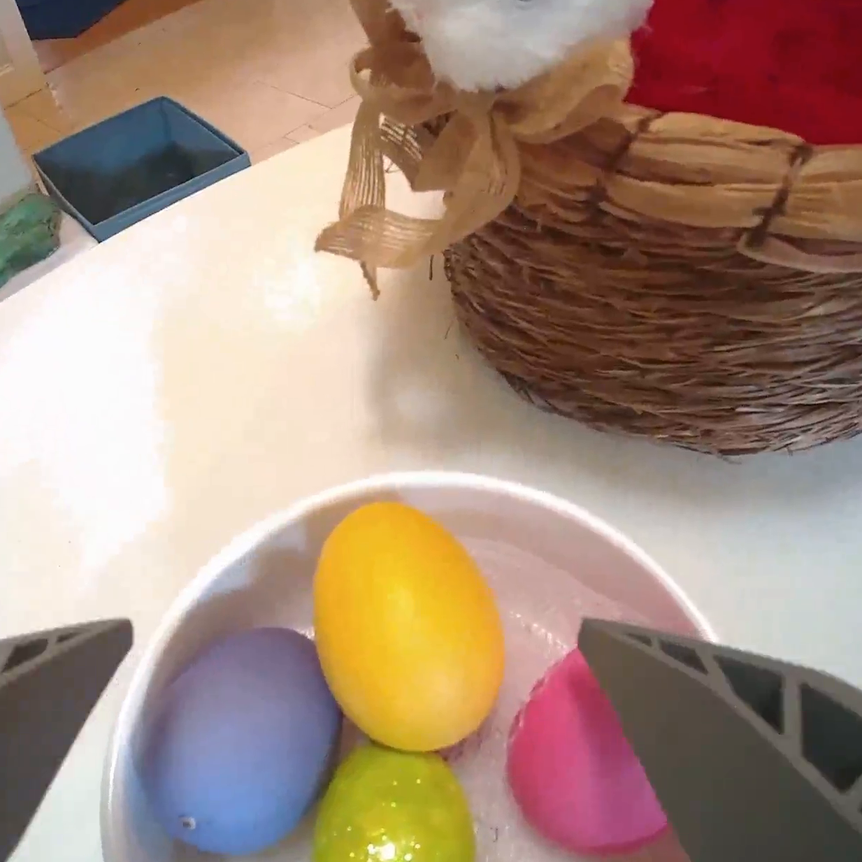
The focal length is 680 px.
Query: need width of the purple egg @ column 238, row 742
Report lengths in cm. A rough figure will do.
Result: 4 centimeters
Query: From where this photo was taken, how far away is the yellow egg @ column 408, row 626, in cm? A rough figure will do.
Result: 14 centimeters
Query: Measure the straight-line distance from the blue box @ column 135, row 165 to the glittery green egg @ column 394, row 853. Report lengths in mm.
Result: 1586 millimeters
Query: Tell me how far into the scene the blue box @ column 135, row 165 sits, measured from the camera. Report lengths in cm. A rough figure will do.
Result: 146 centimeters
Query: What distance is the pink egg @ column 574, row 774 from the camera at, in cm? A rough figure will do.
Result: 13 centimeters
